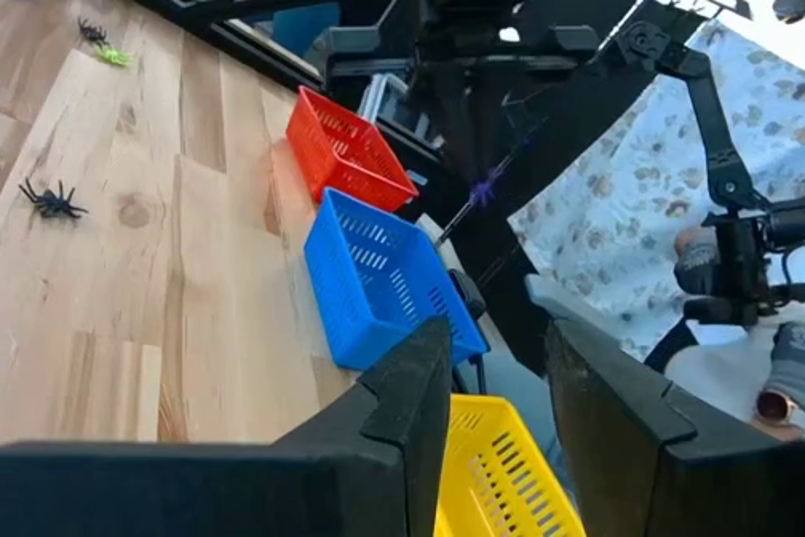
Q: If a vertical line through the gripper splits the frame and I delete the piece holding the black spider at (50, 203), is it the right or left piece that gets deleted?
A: left
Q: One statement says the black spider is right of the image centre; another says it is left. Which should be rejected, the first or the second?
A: the first
